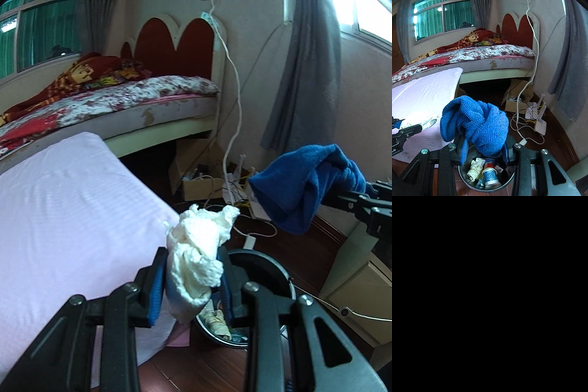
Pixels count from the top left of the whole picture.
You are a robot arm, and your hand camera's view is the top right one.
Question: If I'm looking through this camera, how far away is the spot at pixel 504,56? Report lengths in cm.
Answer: around 75.0 centimetres

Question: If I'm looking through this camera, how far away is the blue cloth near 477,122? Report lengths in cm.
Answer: around 8.8 centimetres

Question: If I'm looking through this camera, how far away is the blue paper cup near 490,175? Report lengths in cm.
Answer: around 31.7 centimetres

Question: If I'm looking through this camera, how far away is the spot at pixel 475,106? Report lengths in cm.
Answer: around 9.8 centimetres

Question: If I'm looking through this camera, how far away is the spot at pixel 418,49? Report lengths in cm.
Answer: around 150.4 centimetres

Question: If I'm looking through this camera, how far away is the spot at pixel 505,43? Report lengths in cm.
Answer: around 127.9 centimetres

